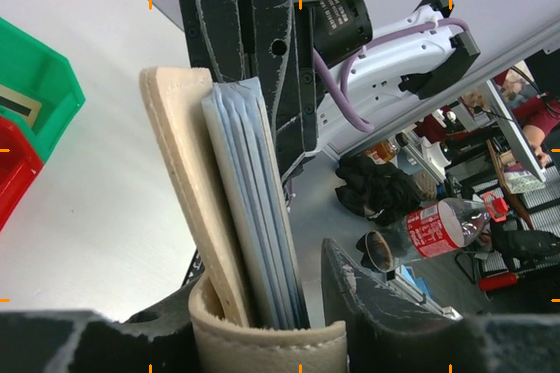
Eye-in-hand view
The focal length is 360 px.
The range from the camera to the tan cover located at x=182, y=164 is 0.065 m.
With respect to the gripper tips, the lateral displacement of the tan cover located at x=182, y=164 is 0.018 m to the left.
